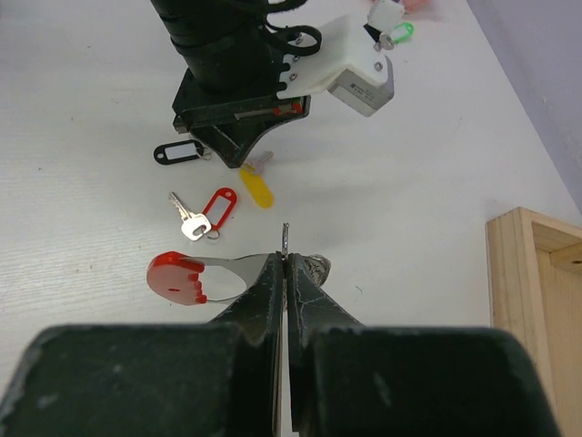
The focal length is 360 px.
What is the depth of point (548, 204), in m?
0.49
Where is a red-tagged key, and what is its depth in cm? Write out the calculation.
Position in the image: (216, 211)
Edge pixels: (210, 222), (230, 189)
Size in pixels = sqrt((230 - 210)^2 + (222 - 189)^2) = 39 px
Physical size: about 3.9 cm
Distance = focal length * physical size / size in pixels = 360 * 3.9 / 39 = 36.0 cm
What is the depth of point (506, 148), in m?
0.51
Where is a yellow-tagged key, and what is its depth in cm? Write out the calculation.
Position in the image: (253, 182)
Edge pixels: (246, 170), (269, 207)
Size in pixels = sqrt((269 - 246)^2 + (207 - 170)^2) = 44 px
Physical size: about 4.6 cm
Distance = focal length * physical size / size in pixels = 360 * 4.6 / 44 = 37.6 cm
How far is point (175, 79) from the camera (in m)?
0.38
